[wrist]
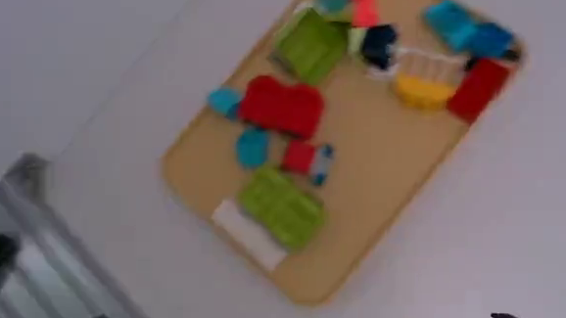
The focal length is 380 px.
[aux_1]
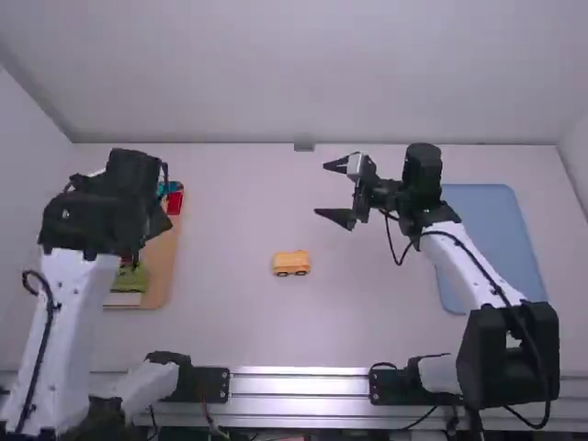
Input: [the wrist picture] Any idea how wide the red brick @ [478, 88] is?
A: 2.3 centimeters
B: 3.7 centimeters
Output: B
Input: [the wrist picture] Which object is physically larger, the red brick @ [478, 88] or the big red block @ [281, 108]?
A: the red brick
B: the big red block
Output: B
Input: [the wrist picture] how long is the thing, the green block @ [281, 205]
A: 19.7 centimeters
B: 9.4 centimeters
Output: B
